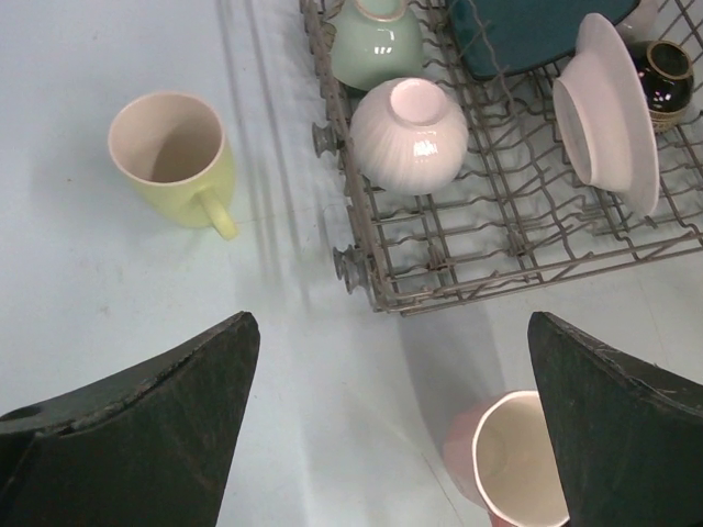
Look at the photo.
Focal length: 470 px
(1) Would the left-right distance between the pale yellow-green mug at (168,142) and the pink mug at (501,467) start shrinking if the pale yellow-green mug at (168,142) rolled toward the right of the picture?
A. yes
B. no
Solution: A. yes
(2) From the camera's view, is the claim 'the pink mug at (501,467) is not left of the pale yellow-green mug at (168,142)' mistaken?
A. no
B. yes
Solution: A. no
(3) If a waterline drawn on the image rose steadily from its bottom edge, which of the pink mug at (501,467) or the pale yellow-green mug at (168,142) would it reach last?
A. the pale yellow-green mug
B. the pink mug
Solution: A. the pale yellow-green mug
